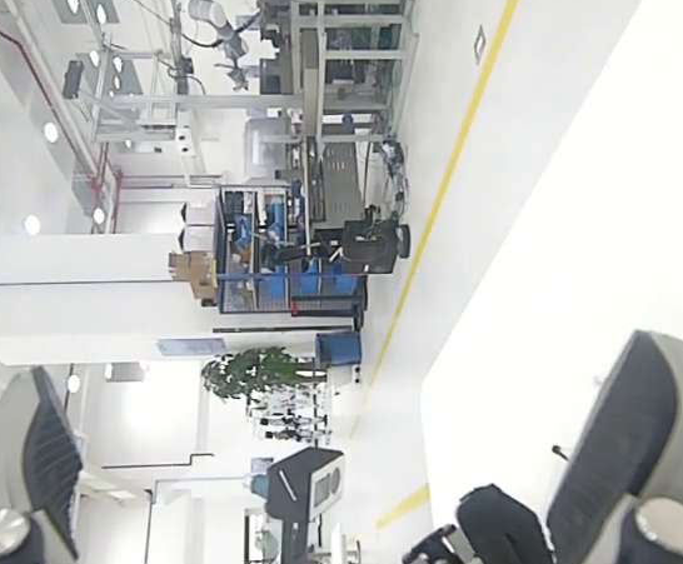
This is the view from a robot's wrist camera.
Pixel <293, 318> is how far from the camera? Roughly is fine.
18 feet
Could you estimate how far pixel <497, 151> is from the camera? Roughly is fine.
8 feet
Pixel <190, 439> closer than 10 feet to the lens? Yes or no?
no
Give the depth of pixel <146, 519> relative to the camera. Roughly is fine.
22 feet
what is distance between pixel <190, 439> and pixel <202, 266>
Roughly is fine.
9 feet
